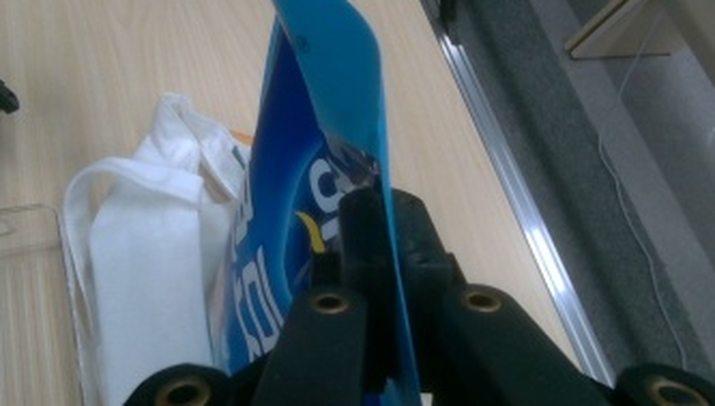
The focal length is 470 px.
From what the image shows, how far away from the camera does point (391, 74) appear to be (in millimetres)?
530

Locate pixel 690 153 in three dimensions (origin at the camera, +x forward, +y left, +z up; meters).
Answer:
(1.527, -1.053, 0.157)

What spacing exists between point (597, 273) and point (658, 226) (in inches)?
11.19

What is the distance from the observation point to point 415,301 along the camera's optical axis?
0.262 feet

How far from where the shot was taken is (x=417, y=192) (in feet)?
1.587

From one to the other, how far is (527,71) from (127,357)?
1420 millimetres

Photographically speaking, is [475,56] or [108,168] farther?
[475,56]

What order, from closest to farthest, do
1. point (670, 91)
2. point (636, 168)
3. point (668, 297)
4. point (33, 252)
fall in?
point (33, 252), point (668, 297), point (636, 168), point (670, 91)

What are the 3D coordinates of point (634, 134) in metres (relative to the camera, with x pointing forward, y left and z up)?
(1.479, -0.853, 0.213)

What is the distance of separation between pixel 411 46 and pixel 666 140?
4.337 ft

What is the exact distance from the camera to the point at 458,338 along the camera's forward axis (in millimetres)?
67

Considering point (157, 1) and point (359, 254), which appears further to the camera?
point (157, 1)

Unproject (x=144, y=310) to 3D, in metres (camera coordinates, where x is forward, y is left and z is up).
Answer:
(0.281, 0.131, -0.066)

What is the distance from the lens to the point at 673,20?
1.256 meters

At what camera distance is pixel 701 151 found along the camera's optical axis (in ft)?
5.076

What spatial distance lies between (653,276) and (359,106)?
1462mm

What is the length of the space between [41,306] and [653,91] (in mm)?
1798

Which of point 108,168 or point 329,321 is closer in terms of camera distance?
point 329,321

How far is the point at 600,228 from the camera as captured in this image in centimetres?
130.5

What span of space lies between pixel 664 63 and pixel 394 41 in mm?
1535

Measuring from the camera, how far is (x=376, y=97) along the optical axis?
0.094 m

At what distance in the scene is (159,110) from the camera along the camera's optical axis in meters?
0.356

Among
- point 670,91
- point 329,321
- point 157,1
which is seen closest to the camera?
point 329,321
